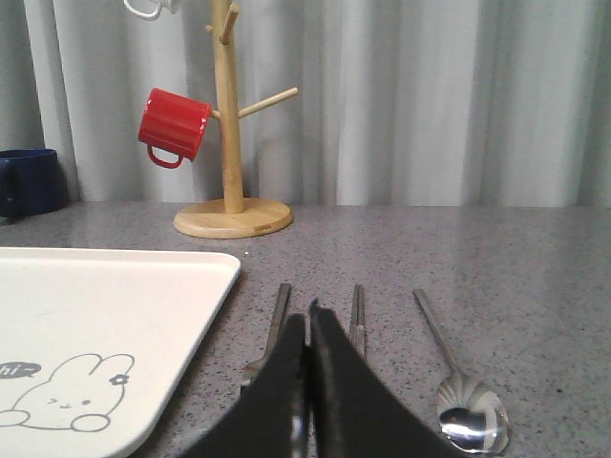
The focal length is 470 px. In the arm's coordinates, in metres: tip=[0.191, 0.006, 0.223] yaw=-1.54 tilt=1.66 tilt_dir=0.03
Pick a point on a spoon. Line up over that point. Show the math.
Spoon: at (474, 422)
Where the gripper would land: below the picture
Error right in the picture ≈ 0.083 m
Error up in the picture ≈ 0.107 m
Picture right, in the arm's axes = (cos(yaw), sin(yaw)) = (cos(-1.54), sin(-1.54)) = (0.031, -1.000)
Picture up, in the arm's axes = (-sin(yaw), cos(yaw)) = (1.000, 0.031)
Move = error right × picture right + error up × picture up = 0.083 × (0.031, -1.000) + 0.107 × (1.000, 0.031) = (0.110, -0.080) m
New position = tip + move = (0.191, 0.006) + (0.110, -0.080) = (0.301, -0.074) m
Distance to move = √(0.110² + (-0.080)²) = 0.136 m
Lined up before moving (within 0.02 m)? 0.136 ≥ 0.02, so no
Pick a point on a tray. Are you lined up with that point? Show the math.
Tray: at (105, 326)
Where the gripper would land: below the picture
Error right in the picture ≈ -0.155 m
Error up in the picture ≈ 0.211 m
Picture right, in the arm's axes = (cos(yaw), sin(yaw)) = (cos(-1.54), sin(-1.54)) = (0.031, -1.000)
Picture up, in the arm's axes = (-sin(yaw), cos(yaw)) = (1.000, 0.031)
Move = error right × picture right + error up × picture up = -0.155 × (0.031, -1.000) + 0.211 × (1.000, 0.031) = (0.206, 0.162) m
New position = tip + move = (0.191, 0.006) + (0.206, 0.162) = (0.397, 0.168) m
Distance to move = √(0.206² + 0.162²) = 0.262 m
Lined up (within 0.02 m)? 0.262 ≥ 0.02, so no
